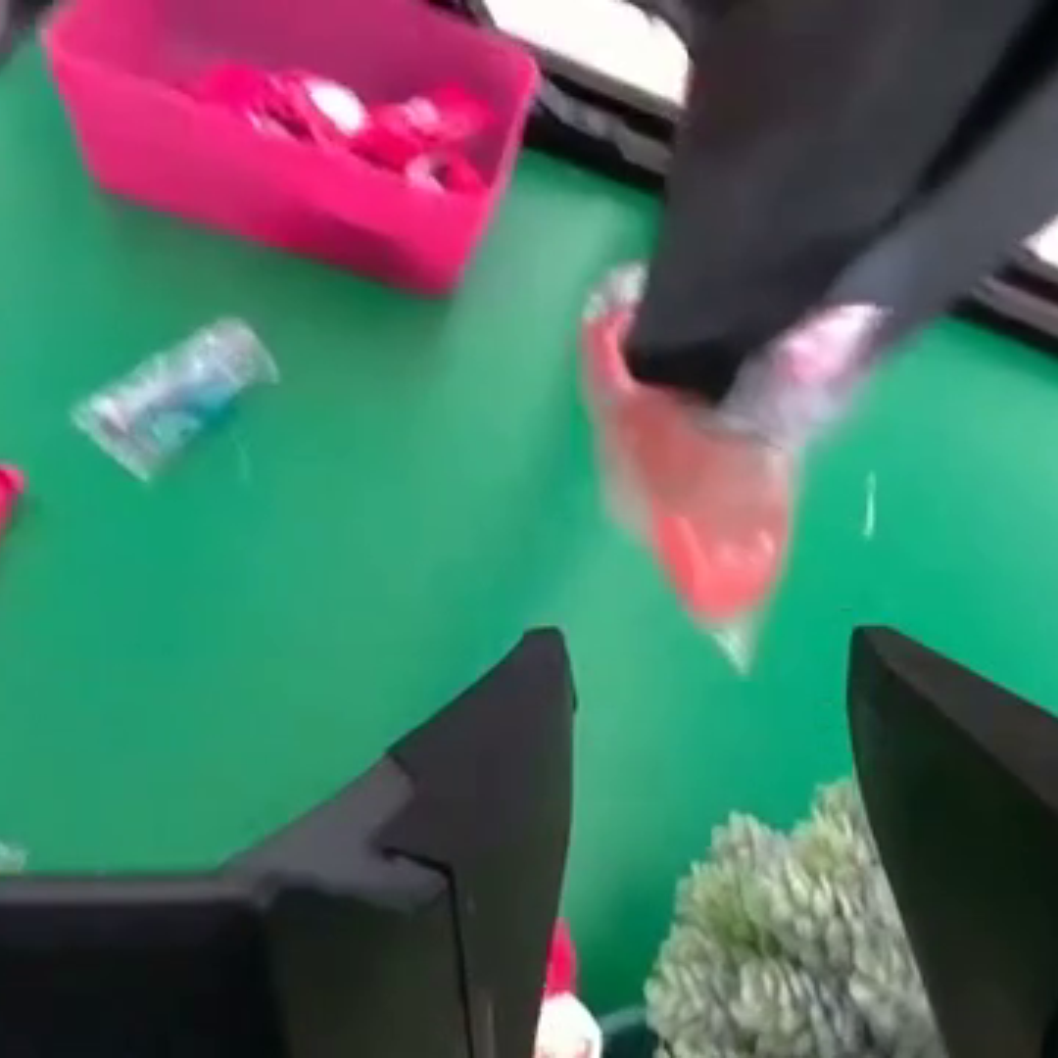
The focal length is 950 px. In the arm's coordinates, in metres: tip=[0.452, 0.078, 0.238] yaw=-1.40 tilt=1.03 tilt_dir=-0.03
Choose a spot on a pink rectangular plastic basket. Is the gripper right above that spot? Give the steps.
Pink rectangular plastic basket: at (177, 151)
Spot straight below the gripper: (405, 1023)
Gap right in the image ≈ -0.149 m
Gap up in the image ≈ 0.319 m
Image right, in the arm's axes = (cos(yaw), sin(yaw)) = (cos(-1.40), sin(-1.40)) = (0.170, -0.985)
Image up, in the arm's axes = (-sin(yaw), cos(yaw)) = (0.985, 0.170)
Move = gap right · image right + gap up · image up = -0.149 · (0.170, -0.985) + 0.319 · (0.985, 0.170) = (0.289, 0.201) m
Goal = tip + move = (0.452, 0.078) + (0.289, 0.201) = (0.741, 0.279) m
Length of the move = √(0.289² + 0.201²) = 0.352 m
Lined up (within 0.02 m)? 0.352 ≥ 0.02, so no
